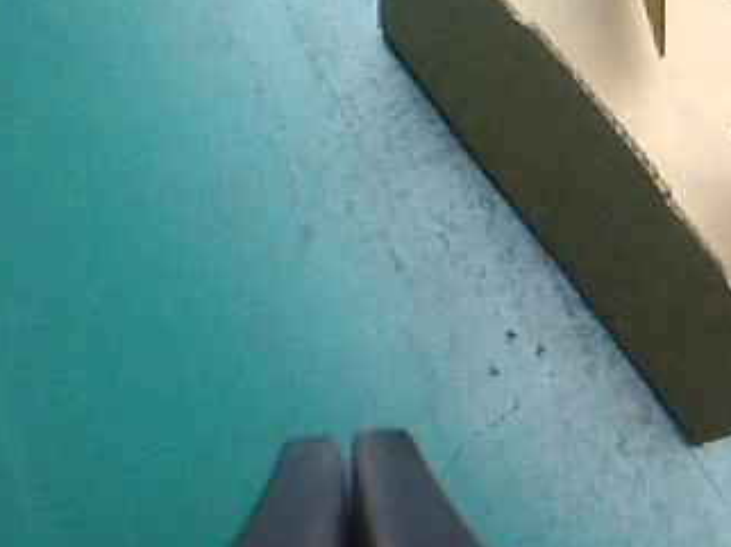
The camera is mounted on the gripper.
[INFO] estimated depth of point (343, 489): 4.1 inches.
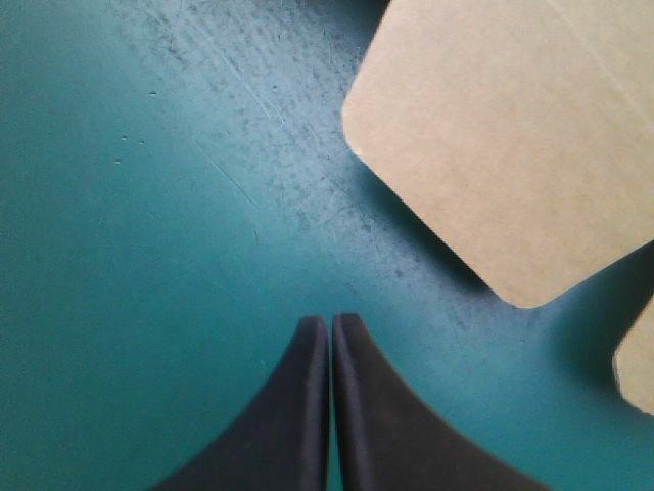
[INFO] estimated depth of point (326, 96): 11.1 inches.
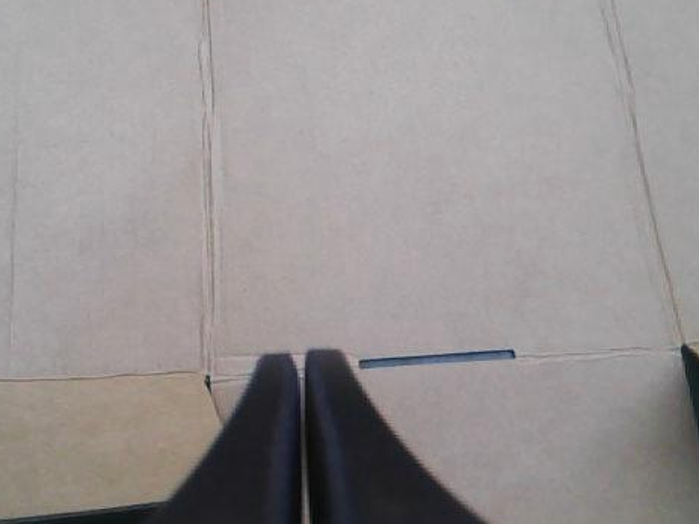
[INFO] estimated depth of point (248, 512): 3.0 inches.
